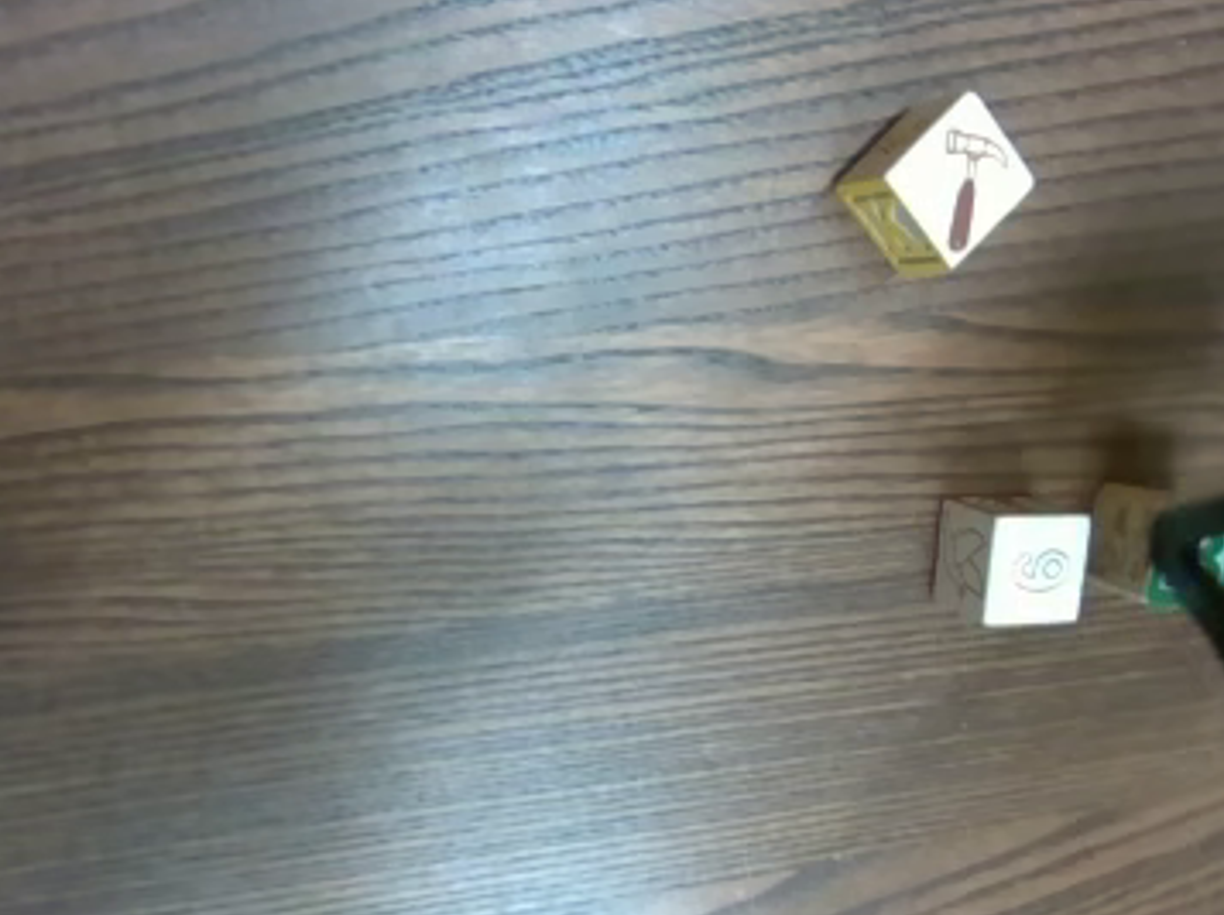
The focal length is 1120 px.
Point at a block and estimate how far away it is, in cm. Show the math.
Position in the image: (937, 183)
Edge pixels: (892, 127), (979, 238)
Apparent size = √((979 − 892)² + (238 − 127)²) = 141 px
Real size ≈ 3.5 cm
Distance from the camera = focal length × real size ÷ apparent size = 1120 × 3.5 ÷ 141 = 27.8 cm
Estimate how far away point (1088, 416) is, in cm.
32.7
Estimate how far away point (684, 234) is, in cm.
28.2
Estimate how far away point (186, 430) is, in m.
0.263
